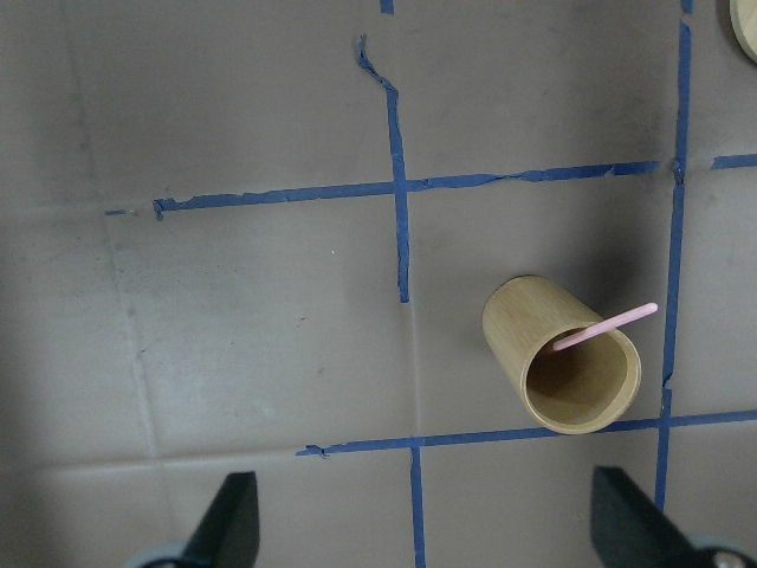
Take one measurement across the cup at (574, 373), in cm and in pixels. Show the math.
Actual span: about 14.0 cm
Opposite edges: (486, 305), (623, 410)
Apparent span = sqrt((623 - 486)^2 + (410 - 305)^2) = 173 px
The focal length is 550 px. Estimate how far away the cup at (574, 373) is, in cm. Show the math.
Distance = focal length * actual span / apparent span = 550 * 14.0 / 173 = 44.5 cm
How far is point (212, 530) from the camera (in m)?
0.114
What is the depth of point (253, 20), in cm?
42.5
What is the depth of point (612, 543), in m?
0.133
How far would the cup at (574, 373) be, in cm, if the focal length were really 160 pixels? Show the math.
Distance = focal length * actual span / apparent span = 160 * 14.0 / 173 = 12.9 cm
